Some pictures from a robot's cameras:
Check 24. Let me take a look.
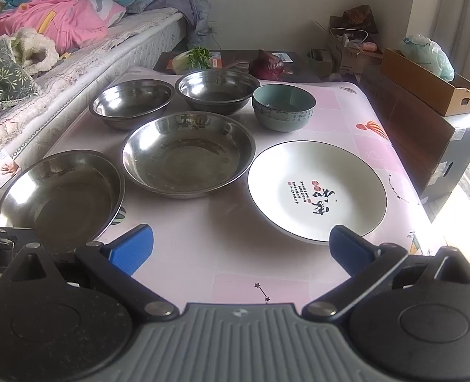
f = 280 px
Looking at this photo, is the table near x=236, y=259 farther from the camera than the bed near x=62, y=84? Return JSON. {"answer": false}
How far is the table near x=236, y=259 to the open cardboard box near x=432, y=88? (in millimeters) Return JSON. {"answer_mm": 954}
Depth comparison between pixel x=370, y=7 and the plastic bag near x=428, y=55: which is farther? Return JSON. {"answer": "pixel x=370, y=7"}
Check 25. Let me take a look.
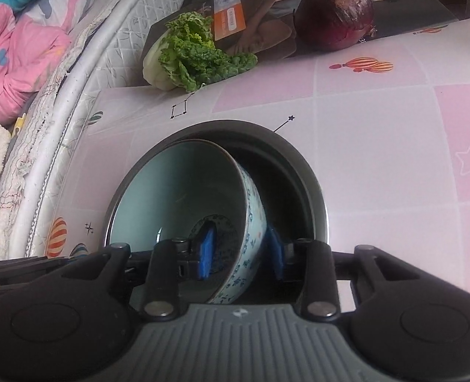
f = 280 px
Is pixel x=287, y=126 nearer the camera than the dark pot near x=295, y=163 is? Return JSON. {"answer": false}
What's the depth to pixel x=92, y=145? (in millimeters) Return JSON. {"answer_mm": 351}
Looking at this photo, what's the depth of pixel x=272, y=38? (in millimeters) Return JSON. {"answer_mm": 350}
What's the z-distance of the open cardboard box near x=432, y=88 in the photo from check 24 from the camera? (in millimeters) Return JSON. {"answer_mm": 761}
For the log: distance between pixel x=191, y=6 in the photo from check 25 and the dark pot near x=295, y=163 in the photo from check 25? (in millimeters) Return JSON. {"answer_mm": 543}
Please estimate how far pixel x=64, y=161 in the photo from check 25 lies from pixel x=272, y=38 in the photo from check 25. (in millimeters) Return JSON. {"answer_mm": 437}
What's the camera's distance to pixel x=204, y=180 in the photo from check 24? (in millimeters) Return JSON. {"answer_mm": 381}
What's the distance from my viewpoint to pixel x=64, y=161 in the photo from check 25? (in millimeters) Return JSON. {"answer_mm": 464}
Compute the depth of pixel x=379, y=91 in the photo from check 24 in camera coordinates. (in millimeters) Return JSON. {"answer_mm": 1021}
